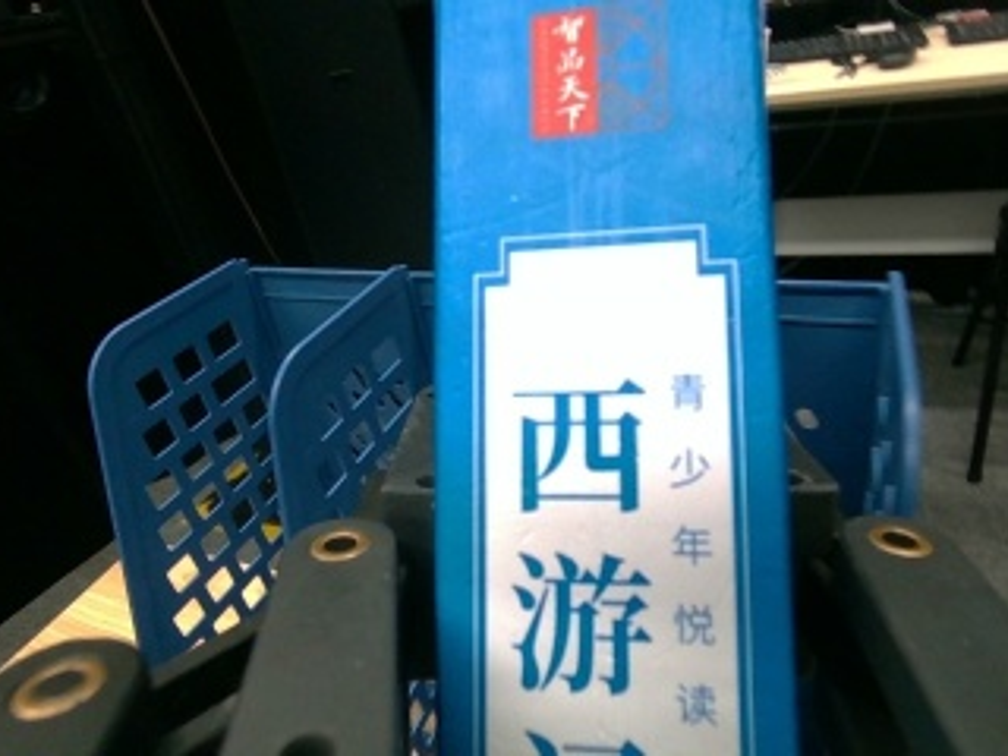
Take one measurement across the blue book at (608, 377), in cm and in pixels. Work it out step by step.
Actual size: about 3.4 cm
Edges: (436, 377), (779, 377)
Size in pixels = 779 - 436 = 343 px
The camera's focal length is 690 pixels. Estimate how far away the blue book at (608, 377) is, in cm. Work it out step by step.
Distance = focal length * actual size / size in pixels = 690 * 3.4 / 343 = 6.8 cm
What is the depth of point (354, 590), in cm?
6.4
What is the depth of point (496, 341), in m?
0.070
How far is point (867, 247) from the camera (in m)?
1.650
